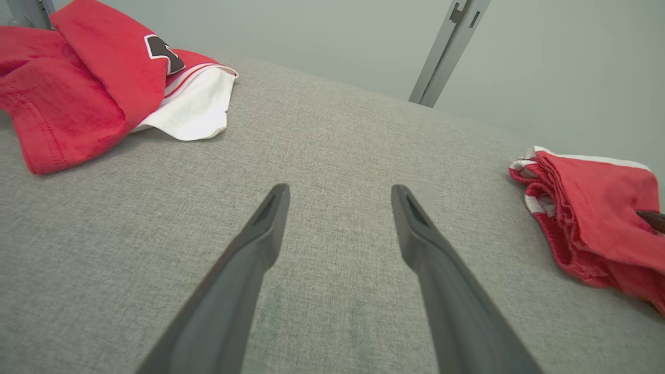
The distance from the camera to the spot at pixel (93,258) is 13.4cm.
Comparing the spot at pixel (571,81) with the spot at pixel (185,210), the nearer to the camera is the spot at pixel (185,210).
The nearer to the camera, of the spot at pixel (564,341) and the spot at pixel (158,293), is the spot at pixel (158,293).
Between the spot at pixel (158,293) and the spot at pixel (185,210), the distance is 5.3cm.
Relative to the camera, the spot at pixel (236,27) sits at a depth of 60.7cm.
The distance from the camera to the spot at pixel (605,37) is 55.9cm.
